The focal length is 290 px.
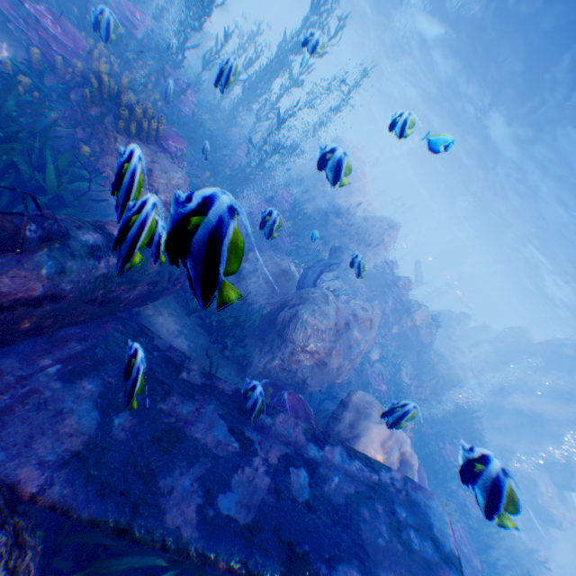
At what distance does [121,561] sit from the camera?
2738mm

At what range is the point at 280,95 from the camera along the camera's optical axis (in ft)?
44.8

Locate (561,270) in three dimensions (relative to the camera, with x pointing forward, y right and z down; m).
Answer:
(23.80, 22.57, -1.45)

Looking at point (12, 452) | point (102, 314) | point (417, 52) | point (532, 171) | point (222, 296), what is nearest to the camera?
point (222, 296)

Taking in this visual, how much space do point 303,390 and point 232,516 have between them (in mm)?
4408

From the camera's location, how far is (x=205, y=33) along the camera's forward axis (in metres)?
19.1

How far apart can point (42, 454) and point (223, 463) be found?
5.97 ft

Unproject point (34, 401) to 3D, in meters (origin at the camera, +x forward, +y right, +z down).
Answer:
(3.00, -2.64, 1.19)

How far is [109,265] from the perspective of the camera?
151 inches

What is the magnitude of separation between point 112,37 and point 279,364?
7.47 meters

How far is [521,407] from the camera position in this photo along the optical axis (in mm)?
19625

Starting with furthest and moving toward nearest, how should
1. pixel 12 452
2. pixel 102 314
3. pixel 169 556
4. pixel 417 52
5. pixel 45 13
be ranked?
pixel 417 52
pixel 45 13
pixel 102 314
pixel 169 556
pixel 12 452

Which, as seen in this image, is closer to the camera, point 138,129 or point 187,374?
point 187,374

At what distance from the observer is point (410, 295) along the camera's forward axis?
26688 mm

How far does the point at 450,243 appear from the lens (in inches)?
2291

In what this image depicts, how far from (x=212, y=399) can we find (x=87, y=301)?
85.4 inches

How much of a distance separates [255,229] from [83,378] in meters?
9.73

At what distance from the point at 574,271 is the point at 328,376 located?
24980 mm

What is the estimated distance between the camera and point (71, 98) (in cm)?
633

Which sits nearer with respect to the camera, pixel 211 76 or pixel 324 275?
pixel 324 275

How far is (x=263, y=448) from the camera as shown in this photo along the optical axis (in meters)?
3.98

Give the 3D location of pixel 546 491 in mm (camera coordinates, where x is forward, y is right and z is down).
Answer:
(17062, 15330, 12077)
